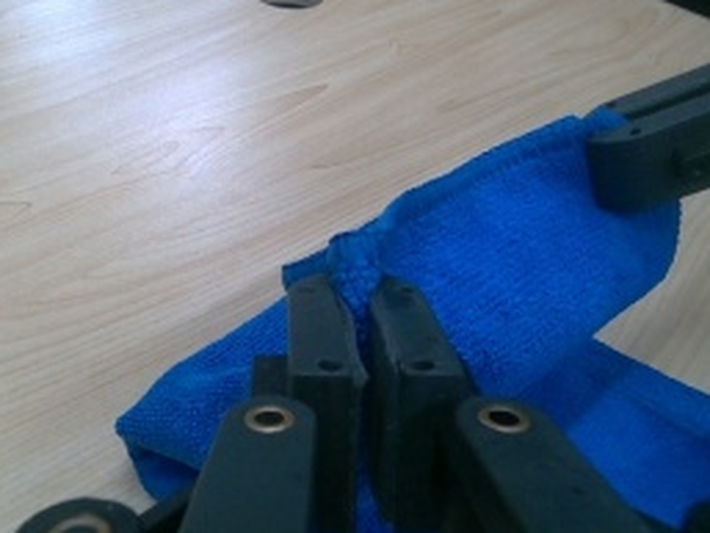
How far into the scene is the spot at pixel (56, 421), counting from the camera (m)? About 0.174 metres.
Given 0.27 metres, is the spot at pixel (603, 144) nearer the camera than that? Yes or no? yes
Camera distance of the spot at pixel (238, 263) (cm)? 23.2 centimetres from the camera.
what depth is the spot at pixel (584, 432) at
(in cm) Close to 20.0 centimetres.
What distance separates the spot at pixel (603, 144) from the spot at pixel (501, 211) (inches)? Roughly 1.4 inches in a straight line.
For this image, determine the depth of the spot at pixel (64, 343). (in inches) The depth is 7.6 inches.
